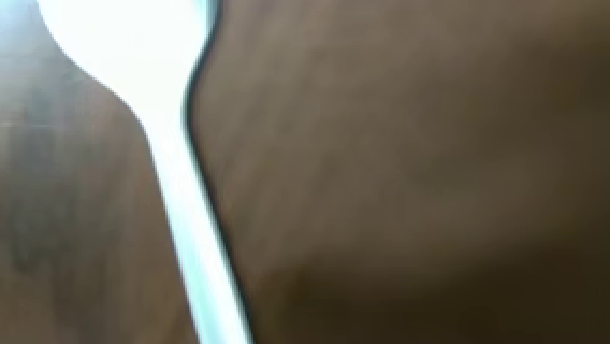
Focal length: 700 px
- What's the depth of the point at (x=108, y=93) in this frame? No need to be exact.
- About 16 cm from the camera.
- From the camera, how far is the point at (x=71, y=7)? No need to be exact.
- Somewhere near 16 cm.
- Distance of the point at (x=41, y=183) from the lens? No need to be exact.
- Looks like 17 cm.
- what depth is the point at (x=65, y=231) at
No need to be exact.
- That's 17 cm.
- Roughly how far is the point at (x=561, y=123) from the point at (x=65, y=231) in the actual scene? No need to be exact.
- Somewhere around 13 cm.
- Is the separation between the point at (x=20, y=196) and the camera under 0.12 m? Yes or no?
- no
